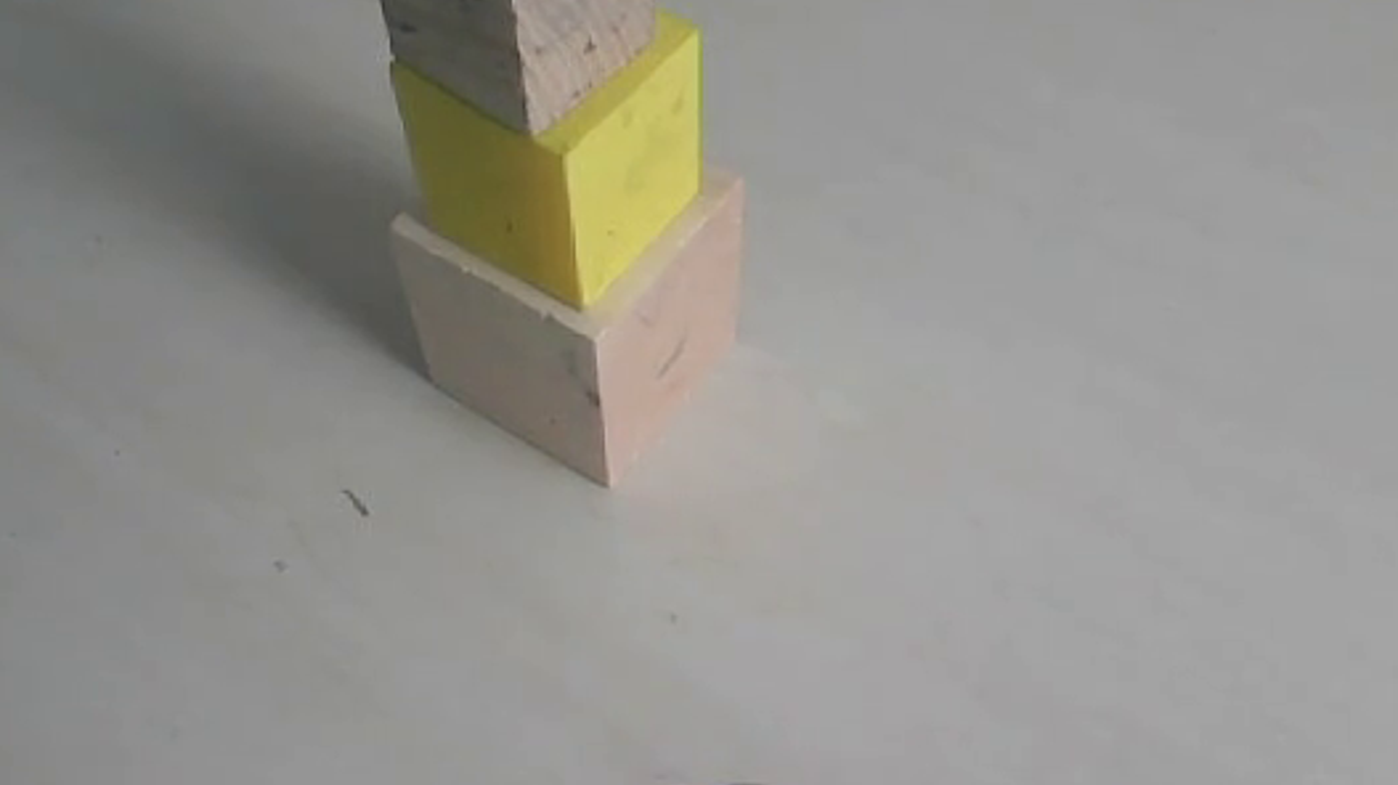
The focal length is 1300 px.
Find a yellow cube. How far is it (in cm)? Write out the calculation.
Pixel: (561, 205)
Edge pixels: (425, 197), (699, 145)
Size in the image = √((699 − 425)² + (197 − 145)²) = 279 px
Actual size ≈ 8.1 cm
Distance from the camera = focal length × actual size / size in the image = 1300 × 8.1 / 279 = 37.7 cm
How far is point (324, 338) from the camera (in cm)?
47.8
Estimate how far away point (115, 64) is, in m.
0.551
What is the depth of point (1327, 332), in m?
0.479
